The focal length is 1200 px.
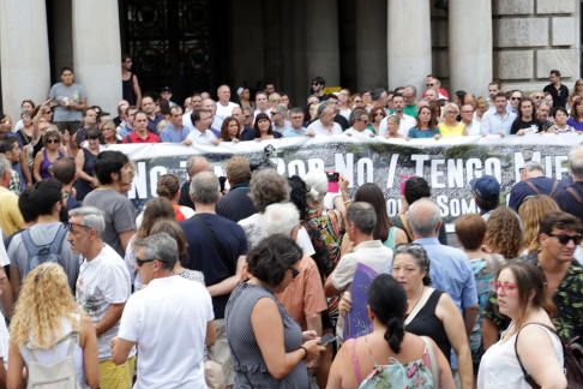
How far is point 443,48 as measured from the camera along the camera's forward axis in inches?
866

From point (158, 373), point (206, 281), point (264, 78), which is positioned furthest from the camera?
point (264, 78)

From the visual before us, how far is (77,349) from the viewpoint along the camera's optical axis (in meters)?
6.18

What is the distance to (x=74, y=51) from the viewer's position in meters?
17.0

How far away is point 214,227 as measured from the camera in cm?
794

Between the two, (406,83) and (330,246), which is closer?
(330,246)

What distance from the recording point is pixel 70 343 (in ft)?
20.1

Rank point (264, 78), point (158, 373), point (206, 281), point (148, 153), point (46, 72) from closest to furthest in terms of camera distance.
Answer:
point (158, 373) → point (206, 281) → point (148, 153) → point (46, 72) → point (264, 78)

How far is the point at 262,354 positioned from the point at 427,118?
8.04 meters

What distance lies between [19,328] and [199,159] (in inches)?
145

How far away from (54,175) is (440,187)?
3.90m

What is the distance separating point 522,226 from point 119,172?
11.1 feet

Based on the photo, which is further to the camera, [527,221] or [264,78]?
[264,78]

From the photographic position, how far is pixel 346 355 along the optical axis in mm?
5596

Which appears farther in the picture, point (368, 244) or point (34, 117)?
point (34, 117)

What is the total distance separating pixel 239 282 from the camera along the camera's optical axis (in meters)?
6.86

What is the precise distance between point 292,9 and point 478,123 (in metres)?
7.79

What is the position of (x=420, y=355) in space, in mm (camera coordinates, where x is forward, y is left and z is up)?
(5595, -602, -752)

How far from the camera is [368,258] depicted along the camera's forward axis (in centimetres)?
708

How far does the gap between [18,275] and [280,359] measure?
2.80 m

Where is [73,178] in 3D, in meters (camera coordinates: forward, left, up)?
(9.64, 1.73, 0.13)

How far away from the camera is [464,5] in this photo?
1838cm

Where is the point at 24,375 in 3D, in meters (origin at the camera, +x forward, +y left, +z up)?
(6.32, 1.38, -0.93)
